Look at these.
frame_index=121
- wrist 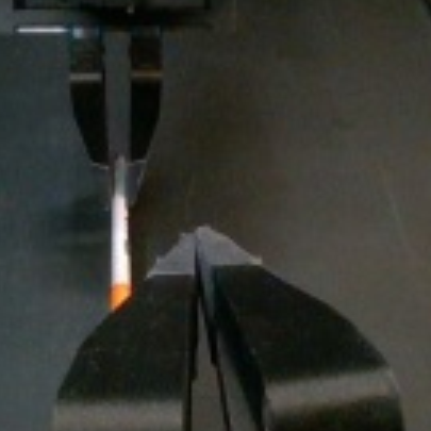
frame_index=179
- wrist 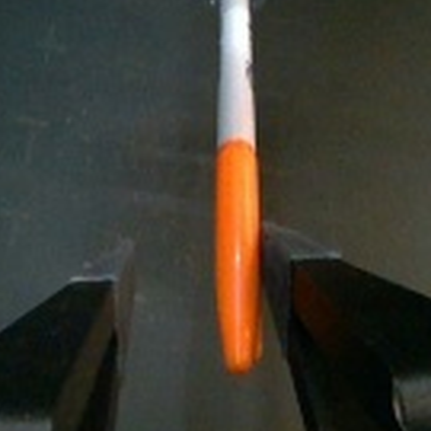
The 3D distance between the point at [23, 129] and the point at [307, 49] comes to 17.7 centimetres.
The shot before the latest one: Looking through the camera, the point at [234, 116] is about 43.6 centimetres away.
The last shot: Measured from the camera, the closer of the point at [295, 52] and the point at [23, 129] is the point at [23, 129].
